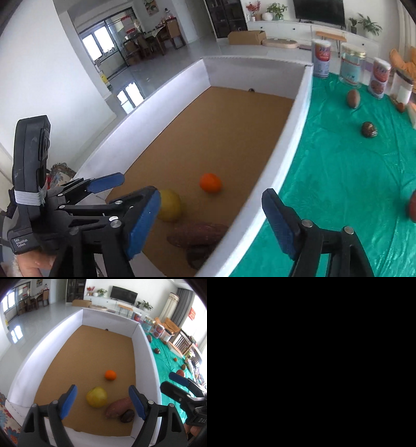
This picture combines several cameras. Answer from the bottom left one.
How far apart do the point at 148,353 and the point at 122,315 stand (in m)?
2.551

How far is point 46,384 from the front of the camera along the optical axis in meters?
0.184

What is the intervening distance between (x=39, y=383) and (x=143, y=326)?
0.676 m

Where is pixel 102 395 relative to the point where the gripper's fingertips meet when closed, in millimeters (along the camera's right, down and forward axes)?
(1, 35, 38)

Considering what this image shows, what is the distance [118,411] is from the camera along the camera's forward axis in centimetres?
16.0

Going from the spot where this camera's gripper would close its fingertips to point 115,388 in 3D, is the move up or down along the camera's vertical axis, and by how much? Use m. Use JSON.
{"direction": "down", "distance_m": 0.034}

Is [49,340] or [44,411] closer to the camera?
[44,411]

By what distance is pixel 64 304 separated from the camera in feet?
7.656

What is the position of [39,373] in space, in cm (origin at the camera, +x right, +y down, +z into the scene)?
(-17.7, 2.6, 17.3)

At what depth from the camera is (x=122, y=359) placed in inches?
11.55

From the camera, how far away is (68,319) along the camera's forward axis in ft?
0.795

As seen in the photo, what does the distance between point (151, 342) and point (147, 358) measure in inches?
11.75

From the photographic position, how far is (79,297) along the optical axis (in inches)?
82.64

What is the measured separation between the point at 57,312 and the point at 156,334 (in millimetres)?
2608

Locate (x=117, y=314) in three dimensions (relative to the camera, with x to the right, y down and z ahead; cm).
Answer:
(47.6, -157.1, 211.3)

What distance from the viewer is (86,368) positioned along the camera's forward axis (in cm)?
24.3

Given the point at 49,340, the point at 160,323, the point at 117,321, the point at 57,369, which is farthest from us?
the point at 160,323

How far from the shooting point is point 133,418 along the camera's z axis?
172mm

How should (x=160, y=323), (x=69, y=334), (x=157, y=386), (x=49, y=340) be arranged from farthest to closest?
(x=160, y=323)
(x=69, y=334)
(x=49, y=340)
(x=157, y=386)

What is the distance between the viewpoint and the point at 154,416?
50 millimetres

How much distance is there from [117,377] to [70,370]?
14.5cm

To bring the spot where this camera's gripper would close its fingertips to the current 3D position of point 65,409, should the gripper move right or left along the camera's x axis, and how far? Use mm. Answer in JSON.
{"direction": "left", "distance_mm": 38}

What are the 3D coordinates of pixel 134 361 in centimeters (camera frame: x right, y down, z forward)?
(12.6, -1.2, 29.9)

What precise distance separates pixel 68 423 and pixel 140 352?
31.3cm

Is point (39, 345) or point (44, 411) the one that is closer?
point (44, 411)

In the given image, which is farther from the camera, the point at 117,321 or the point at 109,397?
the point at 117,321

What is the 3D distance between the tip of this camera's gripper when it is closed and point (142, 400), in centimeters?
7.2
